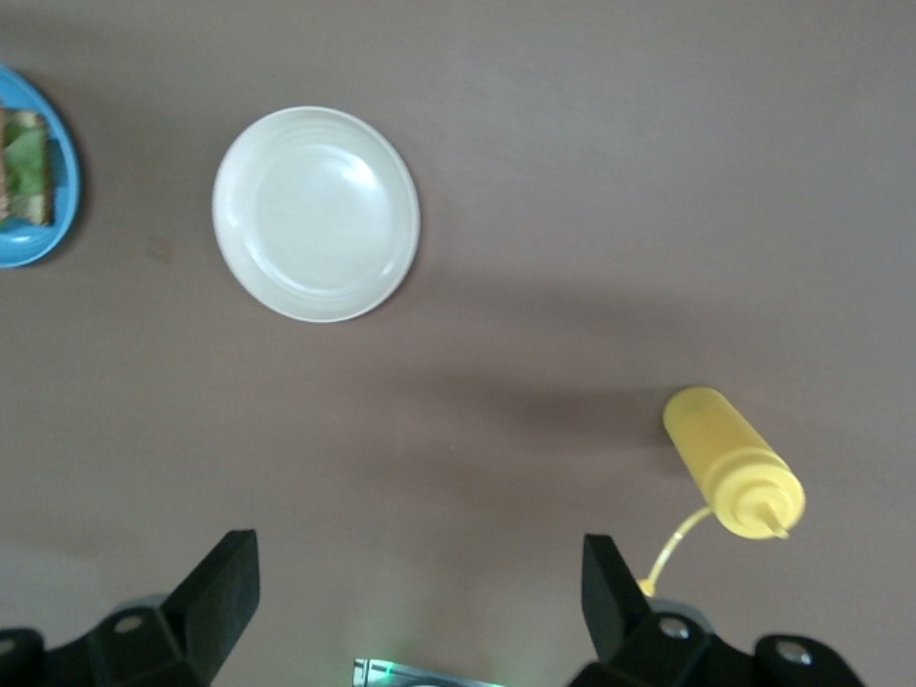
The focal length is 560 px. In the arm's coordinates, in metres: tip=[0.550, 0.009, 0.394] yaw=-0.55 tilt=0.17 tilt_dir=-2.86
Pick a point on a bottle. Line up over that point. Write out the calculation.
Bottle: pixel (730, 464)
Spot straight below the gripper: (494, 309)
Error right in the picture ≈ 0.183 m
Error up in the picture ≈ -0.086 m
Picture right, in the arm's axes = (cos(yaw), sin(yaw)) = (cos(-0.55), sin(-0.55)) = (0.853, -0.523)
Picture up, in the arm's axes = (-sin(yaw), cos(yaw)) = (0.523, 0.853)
Move = error right × picture right + error up × picture up = 0.183 × (0.853, -0.523) + (-0.086) × (0.523, 0.853) = (0.111, -0.169) m
Target = tip + move = (0.550, 0.009) + (0.111, -0.169) = (0.661, -0.160) m
Length of the move = √(0.111² + (-0.169)²) = 0.202 m
Already lined up (within 0.02 m)? 0.202 ≥ 0.02, so no
